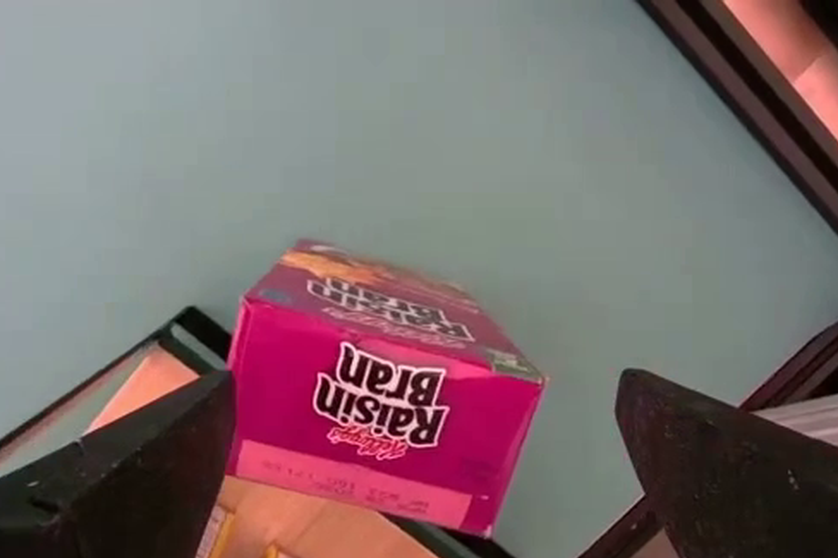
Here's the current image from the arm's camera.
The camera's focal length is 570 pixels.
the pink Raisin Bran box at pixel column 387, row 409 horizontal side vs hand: left
